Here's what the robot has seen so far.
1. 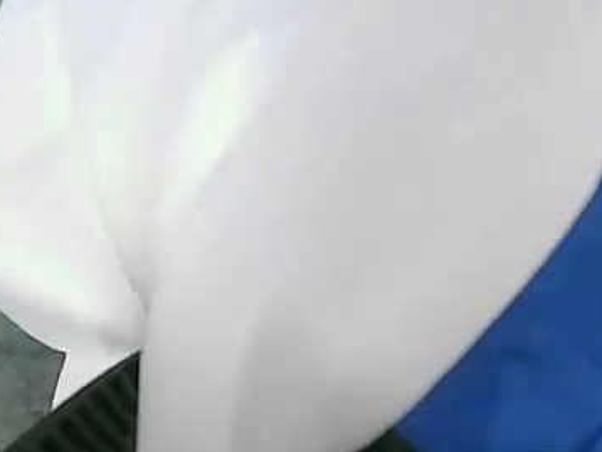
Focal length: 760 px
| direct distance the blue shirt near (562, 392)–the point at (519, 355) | 2 centimetres. |
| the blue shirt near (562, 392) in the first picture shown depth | 28 centimetres. |
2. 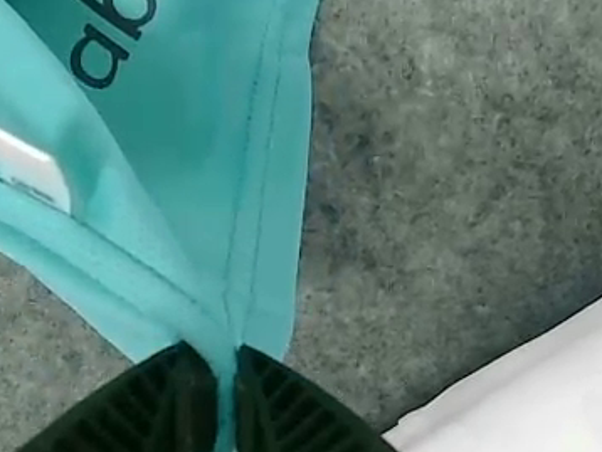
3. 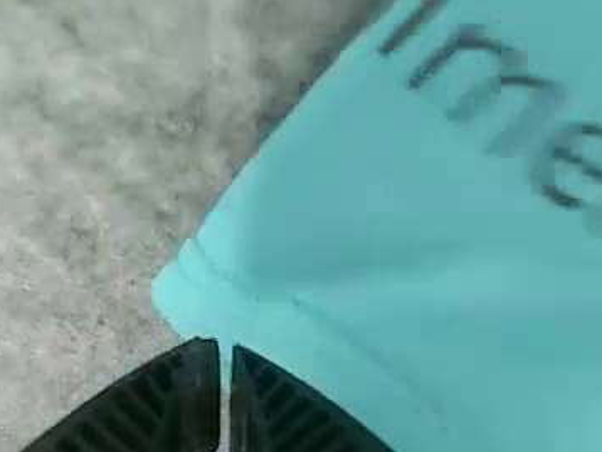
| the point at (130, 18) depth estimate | 14 centimetres. |
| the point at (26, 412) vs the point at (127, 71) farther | The point at (26, 412). |
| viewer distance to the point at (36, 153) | 16 centimetres. |
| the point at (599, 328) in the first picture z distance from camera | 28 centimetres. |
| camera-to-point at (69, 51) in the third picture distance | 15 centimetres. |
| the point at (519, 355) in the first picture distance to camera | 27 centimetres. |
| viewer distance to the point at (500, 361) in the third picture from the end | 27 centimetres. |
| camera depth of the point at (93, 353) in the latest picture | 20 centimetres. |
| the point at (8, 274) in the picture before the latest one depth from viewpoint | 23 centimetres. |
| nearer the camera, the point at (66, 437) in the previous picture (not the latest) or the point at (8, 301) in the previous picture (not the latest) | The point at (66, 437) in the previous picture (not the latest). |
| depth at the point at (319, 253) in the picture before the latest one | 25 centimetres. |
